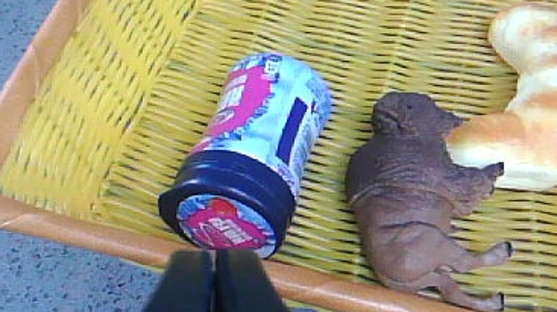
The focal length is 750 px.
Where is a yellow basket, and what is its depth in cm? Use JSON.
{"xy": [81, 3], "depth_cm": 30.8}
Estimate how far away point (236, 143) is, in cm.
28.0
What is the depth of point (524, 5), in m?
0.367
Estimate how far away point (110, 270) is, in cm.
31.3
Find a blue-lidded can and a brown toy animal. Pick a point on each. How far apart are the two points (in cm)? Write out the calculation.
Blue-lidded can: pixel (248, 158), depth ≈ 27.5 cm
Brown toy animal: pixel (422, 196), depth ≈ 29.5 cm
Difference in the image plane ≈ 7.1 cm
Depth difference = 29.5 - 27.5 = 2.0 cm
Straight-line distance = √(difference in the image plane² + depth difference²) = √(7.1² + 2.0²) = 7.4 cm
